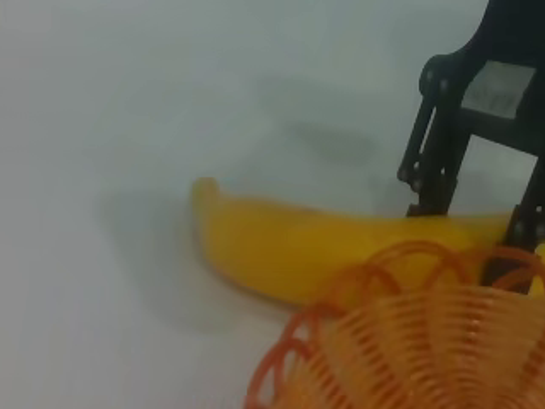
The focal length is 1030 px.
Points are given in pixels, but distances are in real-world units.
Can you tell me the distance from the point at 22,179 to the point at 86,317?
0.105m

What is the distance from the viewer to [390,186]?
0.502 m

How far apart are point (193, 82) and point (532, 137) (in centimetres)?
25.0

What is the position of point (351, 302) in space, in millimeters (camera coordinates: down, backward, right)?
(33, -350, 27)

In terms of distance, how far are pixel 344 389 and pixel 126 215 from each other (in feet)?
0.520

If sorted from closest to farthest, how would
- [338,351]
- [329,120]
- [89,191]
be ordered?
1. [338,351]
2. [89,191]
3. [329,120]

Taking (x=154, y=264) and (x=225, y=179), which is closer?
(x=154, y=264)

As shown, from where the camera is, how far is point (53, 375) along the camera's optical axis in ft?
1.173

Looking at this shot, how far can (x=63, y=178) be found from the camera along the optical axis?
1.550ft

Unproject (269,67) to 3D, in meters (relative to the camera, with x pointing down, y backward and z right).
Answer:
(-0.081, -0.612, -0.002)

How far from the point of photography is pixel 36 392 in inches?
13.77

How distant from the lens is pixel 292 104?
570 millimetres

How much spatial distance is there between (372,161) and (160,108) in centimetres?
11.5

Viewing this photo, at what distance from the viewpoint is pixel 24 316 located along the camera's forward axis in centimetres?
38.4

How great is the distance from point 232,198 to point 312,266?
0.170ft

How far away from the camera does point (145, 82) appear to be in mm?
571

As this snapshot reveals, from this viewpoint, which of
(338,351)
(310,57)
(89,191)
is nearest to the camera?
(338,351)

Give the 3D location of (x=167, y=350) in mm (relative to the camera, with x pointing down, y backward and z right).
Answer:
(52, -376, -38)

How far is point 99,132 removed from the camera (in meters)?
0.514

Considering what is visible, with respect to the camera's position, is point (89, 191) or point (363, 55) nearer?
point (89, 191)

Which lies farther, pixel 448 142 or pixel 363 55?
pixel 363 55

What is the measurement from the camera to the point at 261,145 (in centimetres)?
52.3

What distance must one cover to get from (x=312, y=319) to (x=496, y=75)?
0.131 meters
